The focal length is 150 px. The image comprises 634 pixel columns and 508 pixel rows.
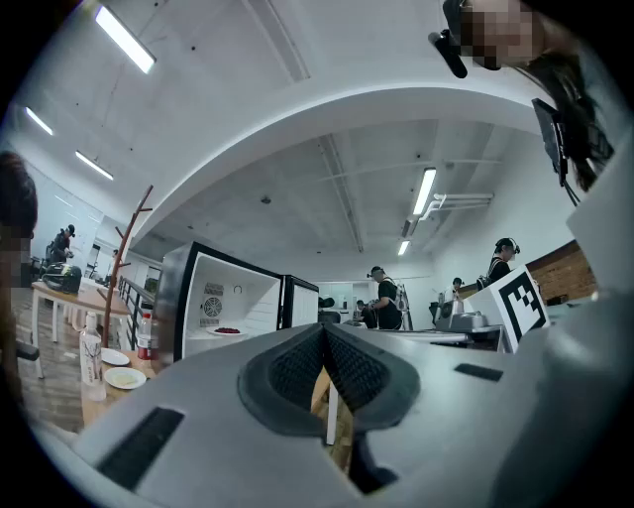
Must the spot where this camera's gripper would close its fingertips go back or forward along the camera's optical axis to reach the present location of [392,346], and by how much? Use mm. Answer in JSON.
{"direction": "back", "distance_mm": 41}

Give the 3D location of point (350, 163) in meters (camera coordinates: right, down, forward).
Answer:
(0.528, -1.492, 2.254)

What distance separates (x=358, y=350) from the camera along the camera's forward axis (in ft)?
0.23

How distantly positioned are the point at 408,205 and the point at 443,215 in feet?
2.70

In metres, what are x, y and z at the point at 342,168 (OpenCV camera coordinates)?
(0.403, -1.435, 2.330)

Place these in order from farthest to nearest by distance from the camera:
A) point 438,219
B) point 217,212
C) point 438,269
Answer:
point 438,269 > point 217,212 > point 438,219

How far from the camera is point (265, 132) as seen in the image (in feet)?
2.66

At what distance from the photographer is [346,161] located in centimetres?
222.0

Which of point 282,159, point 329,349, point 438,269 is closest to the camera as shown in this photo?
point 329,349

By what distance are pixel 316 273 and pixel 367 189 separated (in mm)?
3281

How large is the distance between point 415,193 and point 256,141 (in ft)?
10.48

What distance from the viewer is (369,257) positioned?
17.322 ft

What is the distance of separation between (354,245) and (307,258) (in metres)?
1.73

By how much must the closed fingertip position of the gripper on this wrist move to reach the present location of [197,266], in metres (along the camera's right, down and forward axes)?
(-0.397, -0.009, 0.295)

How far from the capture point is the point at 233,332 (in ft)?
1.45

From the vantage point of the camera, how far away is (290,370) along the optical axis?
2.74 inches

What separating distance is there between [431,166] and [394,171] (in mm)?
659

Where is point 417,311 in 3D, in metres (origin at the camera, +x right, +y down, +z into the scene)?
(3.462, 2.048, 4.487)

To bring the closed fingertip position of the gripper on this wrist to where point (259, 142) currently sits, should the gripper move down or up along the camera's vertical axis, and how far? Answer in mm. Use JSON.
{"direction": "up", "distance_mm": 835}

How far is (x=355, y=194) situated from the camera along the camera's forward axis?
9.681 feet

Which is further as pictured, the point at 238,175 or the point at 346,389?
the point at 238,175

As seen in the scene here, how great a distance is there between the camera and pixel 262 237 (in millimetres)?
4508

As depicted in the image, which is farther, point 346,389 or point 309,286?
point 309,286

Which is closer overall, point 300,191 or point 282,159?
point 282,159

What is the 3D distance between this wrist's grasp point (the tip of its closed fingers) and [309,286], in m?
0.74

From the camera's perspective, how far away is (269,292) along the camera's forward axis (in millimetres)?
630

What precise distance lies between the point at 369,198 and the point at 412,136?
1544 millimetres
